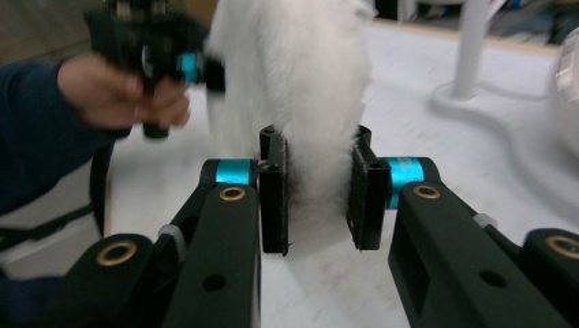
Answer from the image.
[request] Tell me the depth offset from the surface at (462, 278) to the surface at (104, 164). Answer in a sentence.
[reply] Depth-wise, the surface at (104, 164) exceeds the surface at (462, 278) by 30.0 centimeters.
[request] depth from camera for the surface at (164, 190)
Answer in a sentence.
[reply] The z-distance from the camera to the surface at (164, 190) is 30.5 centimeters.
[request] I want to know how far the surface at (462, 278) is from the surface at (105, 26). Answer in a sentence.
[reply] The surface at (462, 278) and the surface at (105, 26) are 24.6 centimeters apart.
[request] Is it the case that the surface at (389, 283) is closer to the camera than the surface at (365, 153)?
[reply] no
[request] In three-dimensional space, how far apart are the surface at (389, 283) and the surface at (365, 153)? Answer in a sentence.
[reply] The vector from the surface at (389, 283) to the surface at (365, 153) has a length of 11.8 centimeters.
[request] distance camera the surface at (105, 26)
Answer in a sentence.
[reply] The z-distance from the camera to the surface at (105, 26) is 20.3 centimeters.
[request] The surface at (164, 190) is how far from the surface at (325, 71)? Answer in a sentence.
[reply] The estimated distance from the surface at (164, 190) to the surface at (325, 71) is 25.4 centimeters.
